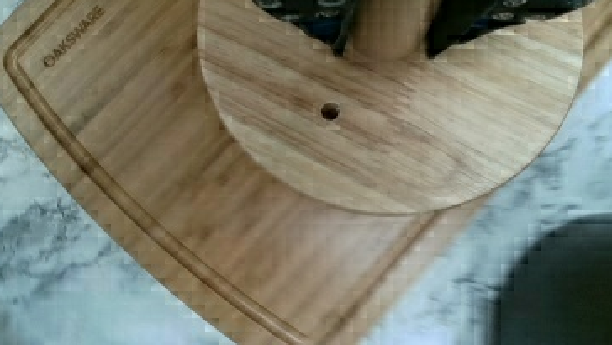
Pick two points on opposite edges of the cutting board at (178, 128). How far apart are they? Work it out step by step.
True size ~ 29.1 cm
Endpoints: (21, 7), (396, 297)
Apparent size = sqrt((396 - 21)**2 + (297 - 7)**2) = 474 px
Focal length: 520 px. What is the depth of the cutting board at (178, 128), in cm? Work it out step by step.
Distance from the camera = focal length * true size / apparent size = 520 * 29.1 / 474 = 31.9 cm
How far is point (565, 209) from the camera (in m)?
0.328
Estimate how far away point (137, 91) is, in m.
0.319
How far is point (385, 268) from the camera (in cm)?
30.7
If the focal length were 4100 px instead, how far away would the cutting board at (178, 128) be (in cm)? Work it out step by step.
Distance from the camera = focal length * true size / apparent size = 4100 * 29.1 / 474 = 251.7 cm
